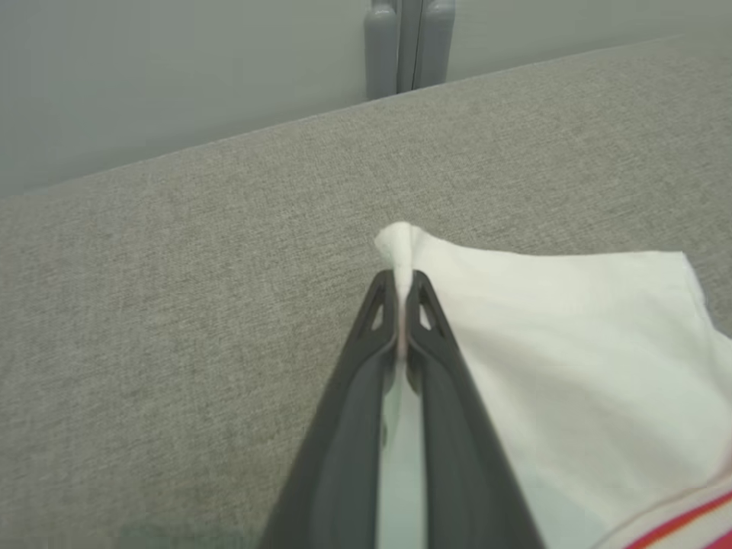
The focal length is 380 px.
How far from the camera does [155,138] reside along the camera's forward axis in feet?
1.529

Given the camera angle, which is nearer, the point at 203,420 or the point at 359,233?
the point at 203,420

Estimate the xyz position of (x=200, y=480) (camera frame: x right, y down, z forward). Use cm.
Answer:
(-5.3, 6.6, 12.2)

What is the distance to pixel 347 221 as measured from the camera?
16.4 cm

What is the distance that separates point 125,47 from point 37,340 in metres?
0.356

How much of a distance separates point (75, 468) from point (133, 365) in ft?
0.117

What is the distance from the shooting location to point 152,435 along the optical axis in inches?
5.06

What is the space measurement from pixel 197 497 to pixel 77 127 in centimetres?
47.6

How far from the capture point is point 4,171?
444 mm

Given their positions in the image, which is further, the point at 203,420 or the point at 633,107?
the point at 633,107

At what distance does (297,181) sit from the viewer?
177 millimetres

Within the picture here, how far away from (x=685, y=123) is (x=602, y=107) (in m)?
0.046

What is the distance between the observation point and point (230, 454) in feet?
0.409

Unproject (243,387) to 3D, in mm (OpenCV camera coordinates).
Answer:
(-43, 40, 134)

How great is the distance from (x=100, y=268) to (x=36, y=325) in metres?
0.031

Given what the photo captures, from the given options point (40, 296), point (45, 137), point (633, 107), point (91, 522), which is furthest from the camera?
point (45, 137)

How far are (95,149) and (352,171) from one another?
43.6 cm

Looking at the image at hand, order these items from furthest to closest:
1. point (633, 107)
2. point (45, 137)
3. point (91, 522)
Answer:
point (45, 137) → point (633, 107) → point (91, 522)

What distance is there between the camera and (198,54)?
39.5 cm

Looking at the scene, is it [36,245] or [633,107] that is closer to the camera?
[36,245]

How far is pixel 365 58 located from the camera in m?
0.451

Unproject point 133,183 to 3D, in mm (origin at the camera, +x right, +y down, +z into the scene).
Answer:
(-113, -45, 184)

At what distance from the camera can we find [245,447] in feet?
0.411
